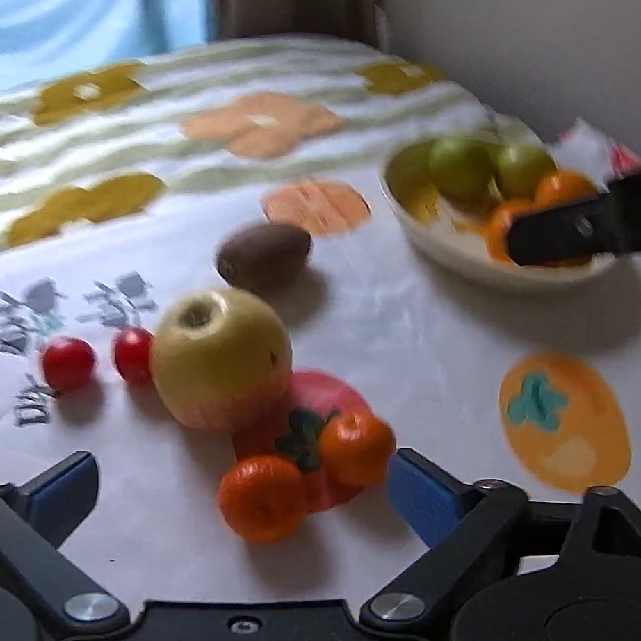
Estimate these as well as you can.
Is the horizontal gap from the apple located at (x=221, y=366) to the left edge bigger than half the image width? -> no
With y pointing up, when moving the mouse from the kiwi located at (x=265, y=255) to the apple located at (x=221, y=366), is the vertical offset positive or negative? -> negative
